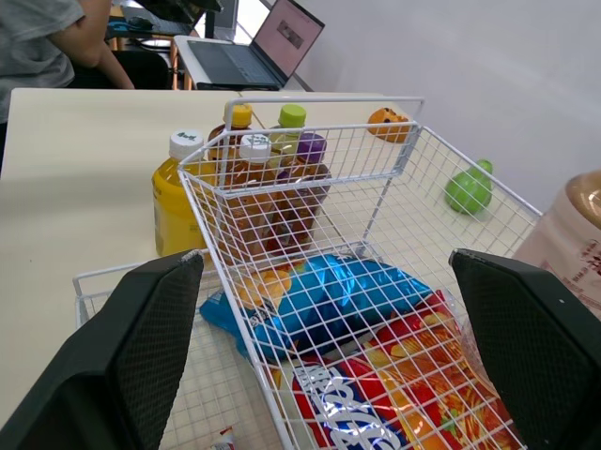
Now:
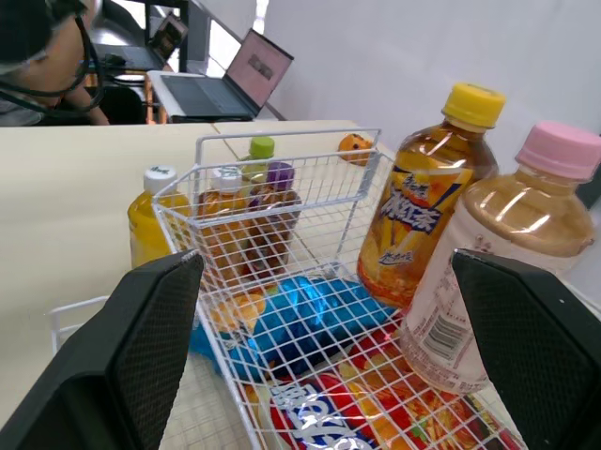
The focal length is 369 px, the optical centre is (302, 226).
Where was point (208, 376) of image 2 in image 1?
[230, 351]
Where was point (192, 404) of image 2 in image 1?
[213, 378]
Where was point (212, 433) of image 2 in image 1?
[233, 409]
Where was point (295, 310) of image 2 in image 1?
[325, 290]
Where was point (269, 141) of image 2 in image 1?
[301, 110]
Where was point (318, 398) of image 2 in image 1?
[345, 383]
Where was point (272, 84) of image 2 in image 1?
[301, 53]
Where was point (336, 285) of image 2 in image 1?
[369, 265]
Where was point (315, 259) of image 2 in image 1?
[346, 236]
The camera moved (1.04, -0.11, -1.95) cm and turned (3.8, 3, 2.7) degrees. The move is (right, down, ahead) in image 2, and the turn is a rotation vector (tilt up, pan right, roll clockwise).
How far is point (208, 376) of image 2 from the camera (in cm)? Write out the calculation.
Match in image 1: (230, 351)
Lens distortion: small
With the camera's turn undone = (230, 351) rotated by (-3.8, -3, -2.7) degrees = (214, 384)
Disparity in y = 384 - 376 = 8 px, too small to triangulate
Estimated depth ≈ 34.1 cm
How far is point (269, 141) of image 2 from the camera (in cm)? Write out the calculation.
Match in image 1: (301, 110)
Lens distortion: small
With the camera's turn undone = (301, 110) rotated by (-3.8, -3, -2.7) degrees = (277, 137)
Disparity in x = 277 - 269 = 8 px, too small to triangulate
Estimated depth ≈ 41.2 cm
